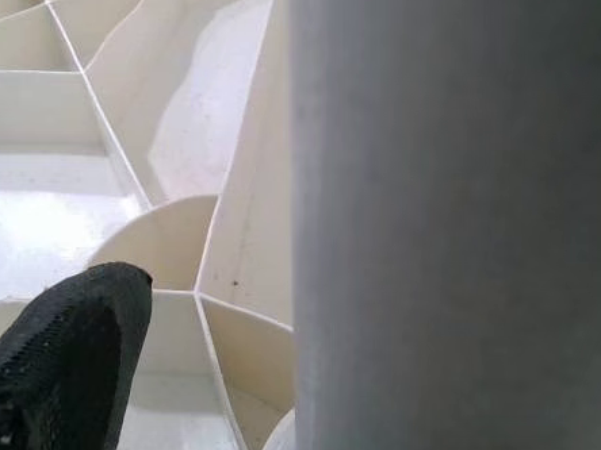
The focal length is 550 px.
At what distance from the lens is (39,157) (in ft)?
0.75

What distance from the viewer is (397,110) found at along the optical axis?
4.9cm

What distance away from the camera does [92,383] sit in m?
0.07

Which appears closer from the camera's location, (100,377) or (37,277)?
(100,377)

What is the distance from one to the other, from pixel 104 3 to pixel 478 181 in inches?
11.86

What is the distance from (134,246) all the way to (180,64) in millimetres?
143

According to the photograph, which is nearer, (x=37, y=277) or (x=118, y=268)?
(x=118, y=268)

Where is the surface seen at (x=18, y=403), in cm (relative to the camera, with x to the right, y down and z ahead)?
(-3.2, 2.0, 6.2)

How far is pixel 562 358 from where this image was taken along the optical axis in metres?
0.05

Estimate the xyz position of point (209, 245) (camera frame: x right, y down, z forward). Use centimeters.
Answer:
(-2.3, 0.5, 13.8)

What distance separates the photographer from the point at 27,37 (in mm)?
272

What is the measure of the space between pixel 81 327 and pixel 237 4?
28.0cm

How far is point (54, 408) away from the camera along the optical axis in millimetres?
66

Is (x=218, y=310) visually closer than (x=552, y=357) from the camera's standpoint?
No

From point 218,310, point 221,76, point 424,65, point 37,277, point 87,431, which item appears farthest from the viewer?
point 221,76

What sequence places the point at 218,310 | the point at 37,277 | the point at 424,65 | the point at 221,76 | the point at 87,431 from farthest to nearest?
the point at 221,76 → the point at 37,277 → the point at 218,310 → the point at 87,431 → the point at 424,65

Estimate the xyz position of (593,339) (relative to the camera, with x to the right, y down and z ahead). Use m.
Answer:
(0.025, 0.010, 0.048)

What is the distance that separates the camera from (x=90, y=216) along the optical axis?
7.89 inches

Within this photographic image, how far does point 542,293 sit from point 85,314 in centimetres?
5.8

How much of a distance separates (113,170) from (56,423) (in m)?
0.17

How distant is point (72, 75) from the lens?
0.22m

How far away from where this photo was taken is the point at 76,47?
27.2 centimetres
